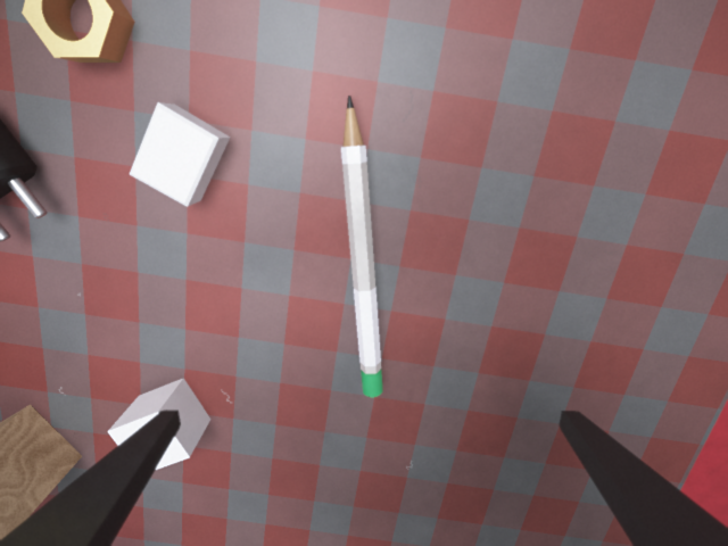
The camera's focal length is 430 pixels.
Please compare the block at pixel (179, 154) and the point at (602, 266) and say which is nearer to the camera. block at pixel (179, 154)
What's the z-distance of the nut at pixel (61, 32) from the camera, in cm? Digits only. 14.3
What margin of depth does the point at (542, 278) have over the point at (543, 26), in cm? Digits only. 3.0
